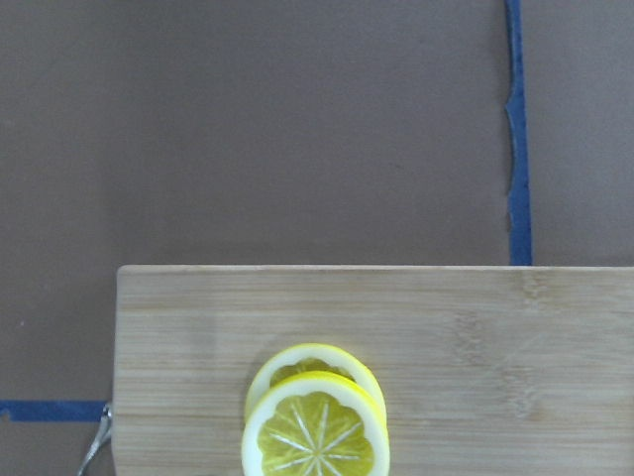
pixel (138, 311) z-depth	207 mm
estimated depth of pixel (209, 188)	226 mm
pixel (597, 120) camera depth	217 mm
